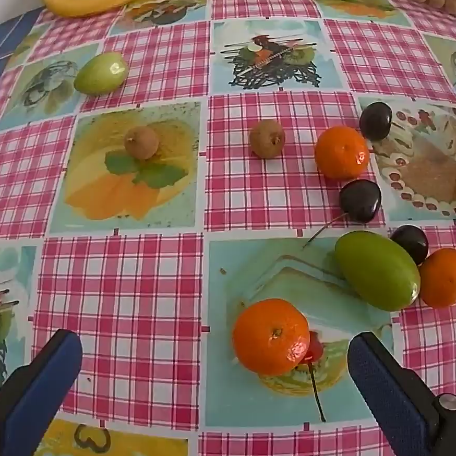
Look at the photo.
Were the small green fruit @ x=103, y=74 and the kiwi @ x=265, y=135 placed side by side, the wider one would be the small green fruit.
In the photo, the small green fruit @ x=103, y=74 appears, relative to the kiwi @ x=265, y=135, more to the left.
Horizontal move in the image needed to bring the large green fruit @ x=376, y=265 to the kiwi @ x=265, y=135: left.
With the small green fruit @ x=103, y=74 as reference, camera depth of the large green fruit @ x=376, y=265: closer.
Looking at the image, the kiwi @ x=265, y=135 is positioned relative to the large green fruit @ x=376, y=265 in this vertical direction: up.
